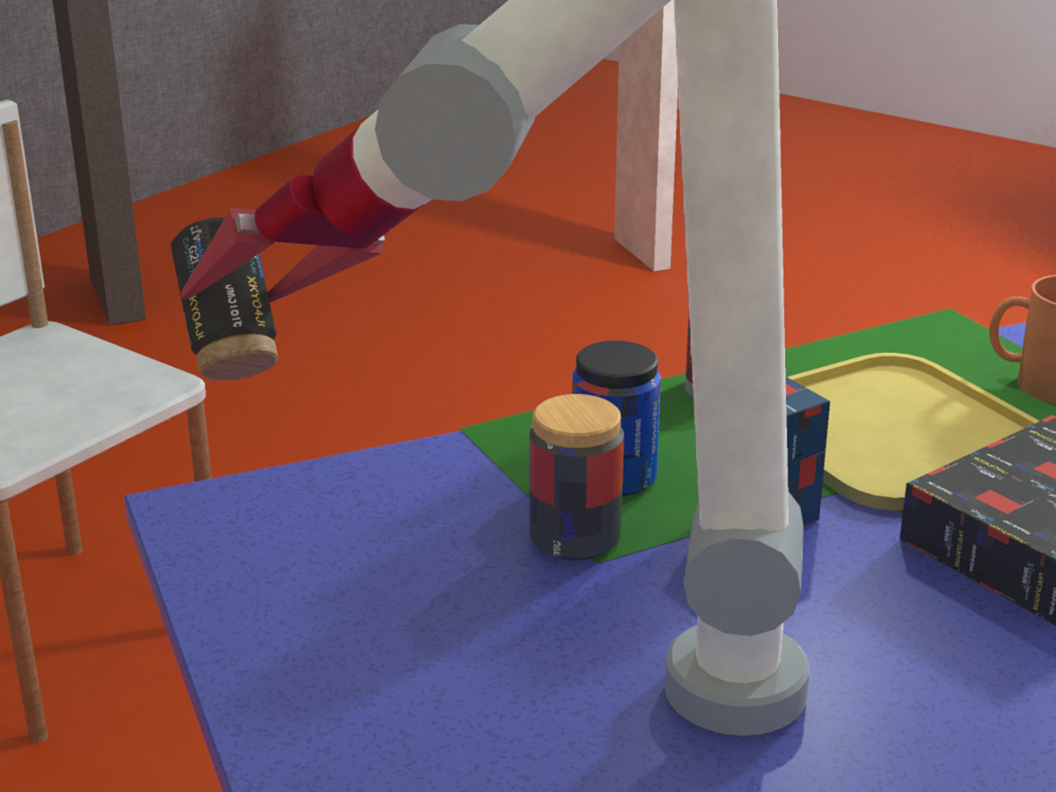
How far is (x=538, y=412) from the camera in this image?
1405mm

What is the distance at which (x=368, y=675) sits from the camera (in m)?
1.285

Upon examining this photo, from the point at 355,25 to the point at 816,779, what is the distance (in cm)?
430.4

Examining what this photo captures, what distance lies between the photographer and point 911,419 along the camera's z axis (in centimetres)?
165.9

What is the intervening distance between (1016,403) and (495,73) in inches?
37.23

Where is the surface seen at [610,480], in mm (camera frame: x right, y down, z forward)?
(71, 74, 1401)

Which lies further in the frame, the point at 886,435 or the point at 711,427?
the point at 886,435

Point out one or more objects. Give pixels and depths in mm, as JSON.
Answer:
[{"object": "mug", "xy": [1036, 340], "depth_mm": 1686}]

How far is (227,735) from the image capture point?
1220 millimetres

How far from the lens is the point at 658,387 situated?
4.917ft

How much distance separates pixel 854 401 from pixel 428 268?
2.574m

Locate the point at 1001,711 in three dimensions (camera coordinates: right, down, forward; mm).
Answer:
(364, 243, 1243)

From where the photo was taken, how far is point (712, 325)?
1093 mm

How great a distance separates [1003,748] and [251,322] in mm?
637

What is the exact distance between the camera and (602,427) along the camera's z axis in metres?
1.381

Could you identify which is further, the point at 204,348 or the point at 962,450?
the point at 962,450

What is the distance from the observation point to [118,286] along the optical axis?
3.829 meters

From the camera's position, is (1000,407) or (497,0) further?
(497,0)
